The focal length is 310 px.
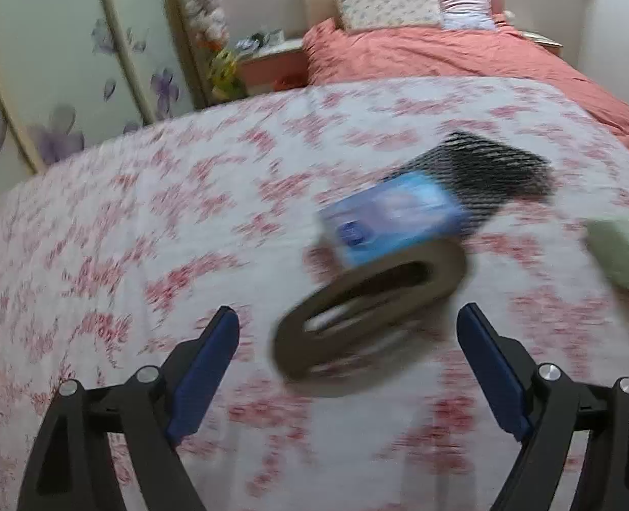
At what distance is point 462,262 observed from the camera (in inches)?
5.31

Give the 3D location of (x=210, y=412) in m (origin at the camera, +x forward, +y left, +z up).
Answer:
(0.134, 0.052, -0.077)

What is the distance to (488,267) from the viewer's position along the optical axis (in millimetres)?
156

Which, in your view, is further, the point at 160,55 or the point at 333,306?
the point at 160,55

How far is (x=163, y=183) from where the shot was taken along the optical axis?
27.1 centimetres

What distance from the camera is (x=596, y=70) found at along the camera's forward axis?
5.092 ft

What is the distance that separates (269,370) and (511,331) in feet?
0.40

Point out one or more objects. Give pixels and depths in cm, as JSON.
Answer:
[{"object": "floral table", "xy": [147, 224], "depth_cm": 23.4}]

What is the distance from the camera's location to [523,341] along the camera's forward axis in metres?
0.13

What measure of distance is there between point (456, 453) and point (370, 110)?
0.30m

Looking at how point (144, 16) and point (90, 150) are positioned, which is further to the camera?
point (144, 16)

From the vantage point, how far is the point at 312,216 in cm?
20.5

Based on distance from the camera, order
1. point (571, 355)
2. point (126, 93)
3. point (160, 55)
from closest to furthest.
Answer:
1. point (571, 355)
2. point (126, 93)
3. point (160, 55)

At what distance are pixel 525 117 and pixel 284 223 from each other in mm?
275

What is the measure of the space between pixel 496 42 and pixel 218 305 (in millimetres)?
1970

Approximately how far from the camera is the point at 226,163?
0.27 meters

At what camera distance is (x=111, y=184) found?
0.976 feet

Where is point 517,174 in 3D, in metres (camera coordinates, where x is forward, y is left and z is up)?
(0.190, -0.149, 0.058)
